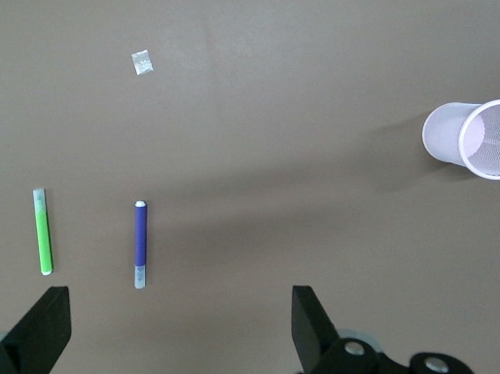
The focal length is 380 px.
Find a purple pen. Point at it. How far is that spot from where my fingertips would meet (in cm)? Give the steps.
Where the fingertips would meet: pixel (181, 295), depth ≈ 16.4 cm
Purple pen: pixel (140, 206), depth ≈ 54.3 cm
Forward = object depth − fingertip depth = 54.3 − 16.4 = 37.9 cm
Right of the fingertips ≈ -8.3 cm
Down from the fingertips ≈ 1.5 cm
Total distance = √(forward² + right² + down²) = √(37.9² + (-8.3)² + 1.5²) = 38.8 cm
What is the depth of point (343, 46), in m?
0.505
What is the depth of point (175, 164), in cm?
54.2
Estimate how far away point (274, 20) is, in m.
0.507
